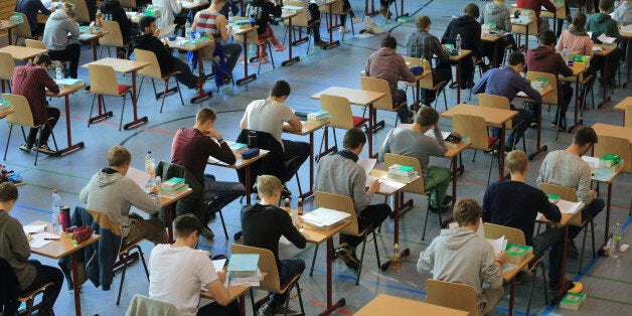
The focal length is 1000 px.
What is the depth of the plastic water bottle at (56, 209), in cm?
841.4
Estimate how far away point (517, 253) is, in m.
7.707
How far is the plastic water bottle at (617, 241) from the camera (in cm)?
956.2
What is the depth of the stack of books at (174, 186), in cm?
892.2
